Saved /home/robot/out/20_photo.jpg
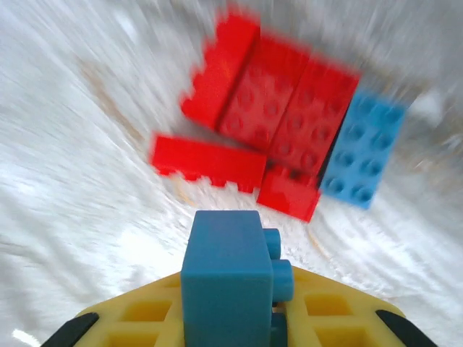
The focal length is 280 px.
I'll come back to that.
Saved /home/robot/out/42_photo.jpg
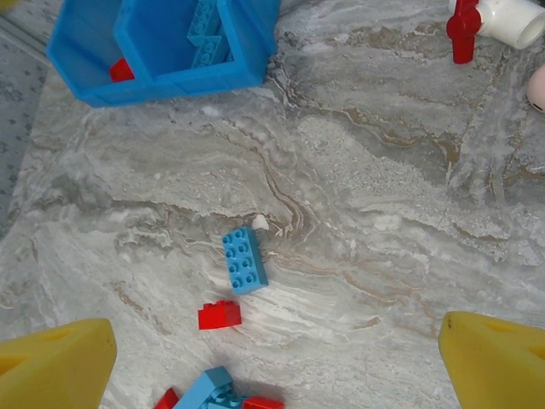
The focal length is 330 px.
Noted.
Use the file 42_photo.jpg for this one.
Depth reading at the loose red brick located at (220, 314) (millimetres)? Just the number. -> 325
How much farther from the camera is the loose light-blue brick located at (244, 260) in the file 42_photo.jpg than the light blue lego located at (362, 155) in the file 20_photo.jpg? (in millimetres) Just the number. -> 177
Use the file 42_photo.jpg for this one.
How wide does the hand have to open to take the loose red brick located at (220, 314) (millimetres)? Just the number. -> 26
